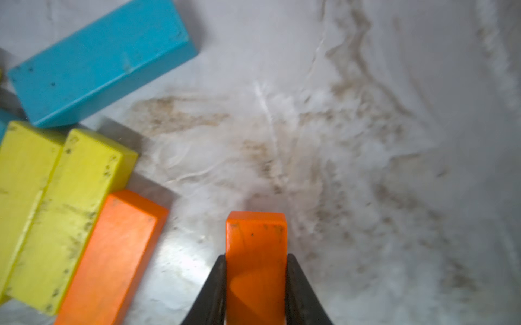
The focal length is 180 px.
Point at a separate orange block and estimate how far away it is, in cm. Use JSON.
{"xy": [256, 230], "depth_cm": 8.5}
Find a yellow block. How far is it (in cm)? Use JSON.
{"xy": [96, 163], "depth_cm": 9.4}
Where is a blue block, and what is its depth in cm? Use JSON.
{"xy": [132, 45], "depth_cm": 9.1}
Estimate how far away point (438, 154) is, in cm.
10.7
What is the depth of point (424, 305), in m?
0.110
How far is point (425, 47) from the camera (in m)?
0.105
